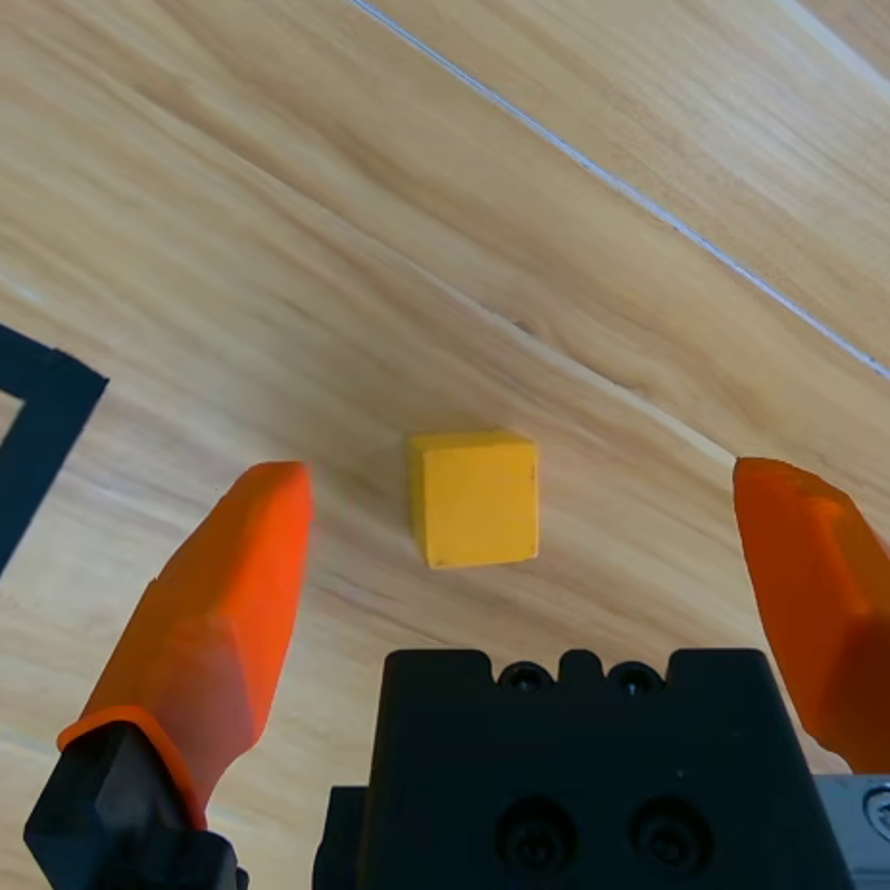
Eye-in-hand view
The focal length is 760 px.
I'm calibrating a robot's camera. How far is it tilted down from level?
77°

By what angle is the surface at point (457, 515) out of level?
1°

